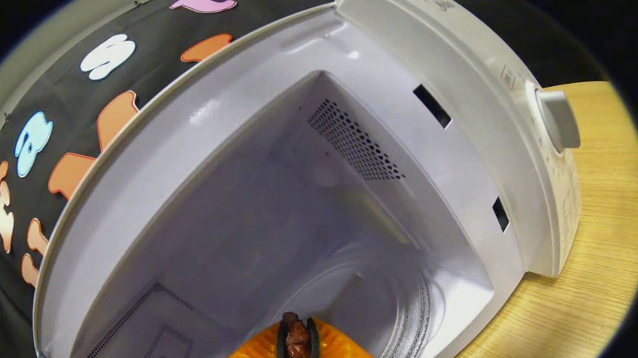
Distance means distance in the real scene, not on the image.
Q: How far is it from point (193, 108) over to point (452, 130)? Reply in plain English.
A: My estimate is 10.4 cm.
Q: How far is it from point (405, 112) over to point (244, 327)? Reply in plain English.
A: My estimate is 36.5 cm.
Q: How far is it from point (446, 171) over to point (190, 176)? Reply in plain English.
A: My estimate is 10.0 cm.
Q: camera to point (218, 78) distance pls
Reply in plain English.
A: I'd estimate 7.1 cm.
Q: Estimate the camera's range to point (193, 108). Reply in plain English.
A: Approximately 6.9 cm.
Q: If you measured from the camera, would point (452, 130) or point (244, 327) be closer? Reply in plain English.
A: I'd say point (452, 130).
